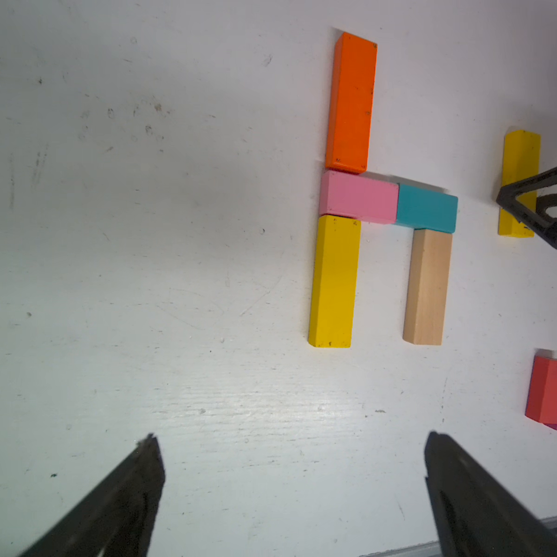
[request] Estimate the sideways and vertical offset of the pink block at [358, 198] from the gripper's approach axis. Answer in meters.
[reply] right: 0.042 m, up: 0.032 m
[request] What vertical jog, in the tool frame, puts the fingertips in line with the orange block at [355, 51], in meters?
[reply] up: 0.121 m
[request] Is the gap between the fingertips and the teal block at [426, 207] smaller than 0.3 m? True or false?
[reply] true
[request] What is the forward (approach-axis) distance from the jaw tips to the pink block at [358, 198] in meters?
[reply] 0.163 m
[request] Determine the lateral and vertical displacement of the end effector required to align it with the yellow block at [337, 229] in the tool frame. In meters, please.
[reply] right: 0.026 m, up: 0.014 m
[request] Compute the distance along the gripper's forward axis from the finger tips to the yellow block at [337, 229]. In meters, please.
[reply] 0.151 m
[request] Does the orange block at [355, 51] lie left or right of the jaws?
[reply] right
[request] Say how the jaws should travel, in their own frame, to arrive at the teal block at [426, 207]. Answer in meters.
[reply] right: 0.100 m, up: 0.021 m, forward: 0.182 m
